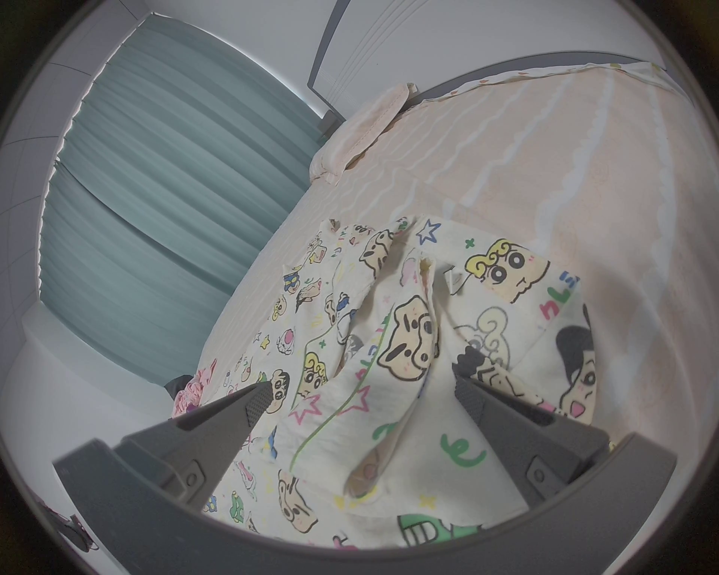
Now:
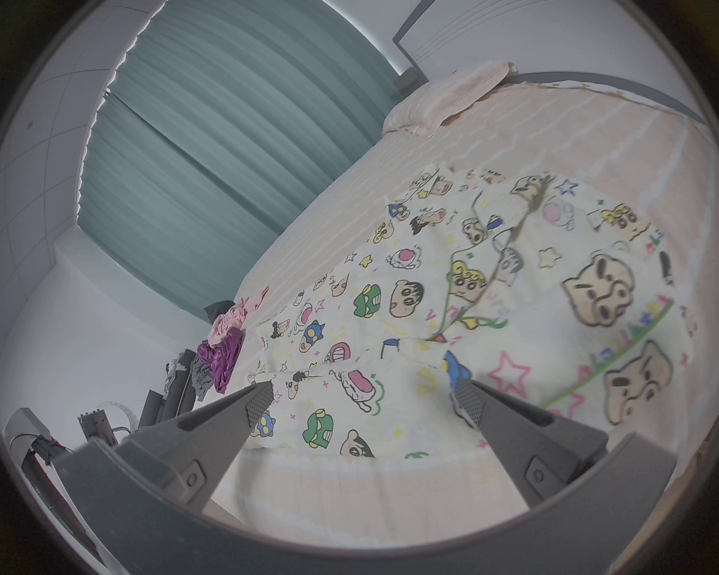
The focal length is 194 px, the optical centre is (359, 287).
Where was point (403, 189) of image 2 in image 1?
[304, 252]
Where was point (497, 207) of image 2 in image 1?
[346, 282]
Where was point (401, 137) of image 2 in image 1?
[319, 186]
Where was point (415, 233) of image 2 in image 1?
[296, 310]
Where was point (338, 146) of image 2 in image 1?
[274, 200]
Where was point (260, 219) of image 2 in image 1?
[211, 283]
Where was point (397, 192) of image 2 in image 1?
[299, 256]
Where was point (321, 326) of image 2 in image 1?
hidden
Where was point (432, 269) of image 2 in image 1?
[297, 358]
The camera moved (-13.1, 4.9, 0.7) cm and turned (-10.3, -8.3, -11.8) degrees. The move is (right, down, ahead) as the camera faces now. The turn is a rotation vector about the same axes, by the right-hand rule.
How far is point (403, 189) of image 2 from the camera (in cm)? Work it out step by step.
In image 1: (304, 252)
Lens distortion: too large to triangulate
Depth by eye ≈ 38.4 cm
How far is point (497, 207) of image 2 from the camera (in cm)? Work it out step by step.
In image 1: (346, 282)
Lens distortion: too large to triangulate
Depth by eye ≈ 17.5 cm
